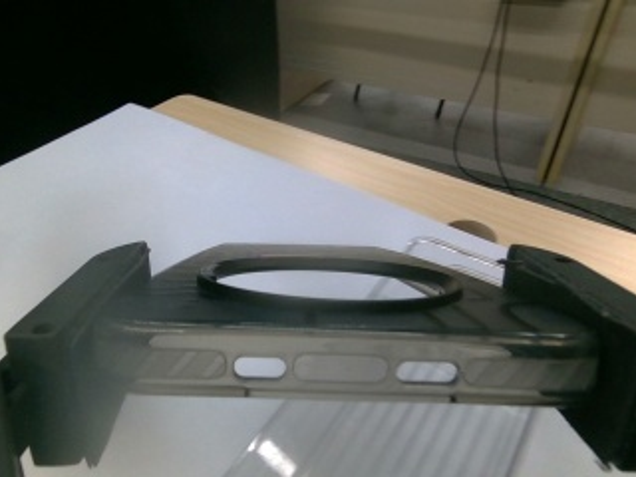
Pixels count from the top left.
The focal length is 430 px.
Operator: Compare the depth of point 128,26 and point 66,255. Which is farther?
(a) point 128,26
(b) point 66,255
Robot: a
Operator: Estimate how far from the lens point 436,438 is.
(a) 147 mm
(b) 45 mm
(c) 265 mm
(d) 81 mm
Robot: c
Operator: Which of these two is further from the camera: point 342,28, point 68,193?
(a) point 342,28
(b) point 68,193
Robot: a
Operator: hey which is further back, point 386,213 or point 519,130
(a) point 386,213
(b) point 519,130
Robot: b
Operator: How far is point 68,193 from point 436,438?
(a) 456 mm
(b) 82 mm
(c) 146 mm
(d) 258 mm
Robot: a
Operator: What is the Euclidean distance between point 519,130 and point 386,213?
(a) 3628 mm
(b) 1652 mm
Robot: b
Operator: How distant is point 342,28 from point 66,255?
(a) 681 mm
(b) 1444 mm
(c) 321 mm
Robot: b
